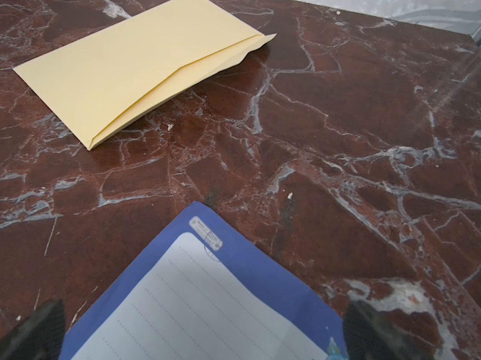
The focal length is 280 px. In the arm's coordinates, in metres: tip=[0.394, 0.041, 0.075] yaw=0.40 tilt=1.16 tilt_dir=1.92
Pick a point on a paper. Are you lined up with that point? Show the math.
Paper: at (193, 330)
Going straight down, the gripper lands at: (191, 343)
Offset right in the picture ≈ 0.000 m
Offset up in the picture ≈ 0.005 m
Picture right, in the arm's axes = (cos(yaw), sin(yaw)) = (cos(0.40), sin(0.40)) = (0.921, 0.389)
Picture up, in the arm's axes = (-sin(yaw), cos(yaw)) = (-0.389, 0.921)
Move = offset right × picture right + offset up × picture up = 0.000 × (0.921, 0.389) + 0.005 × (-0.389, 0.921) = (-0.002, 0.005) m
Target = tip + move = (0.394, 0.041) + (-0.002, 0.005) = (0.392, 0.046) m
Distance to move = √((-0.002)² + 0.005²) = 0.005 m
Lined up (within 0.02 m)? 0.005 < 0.02, so yes
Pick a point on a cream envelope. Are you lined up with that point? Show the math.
Cream envelope: at (120, 71)
Going straight down, the gripper lands at: (191, 343)
Offset right in the picture ≈ -0.071 m
Offset up in the picture ≈ 0.191 m
Picture right, in the arm's axes = (cos(yaw), sin(yaw)) = (cos(0.40), sin(0.40)) = (0.921, 0.389)
Picture up, in the arm's axes = (-sin(yaw), cos(yaw)) = (-0.389, 0.921)
Move = offset right × picture right + offset up × picture up = -0.071 × (0.921, 0.389) + 0.191 × (-0.389, 0.921) = (-0.140, 0.148) m
Target = tip + move = (0.394, 0.041) + (-0.140, 0.148) = (0.254, 0.189) m
Distance to move = √((-0.140)² + 0.148²) = 0.204 m
Lined up (within 0.02 m)? 0.204 ≥ 0.02, so no
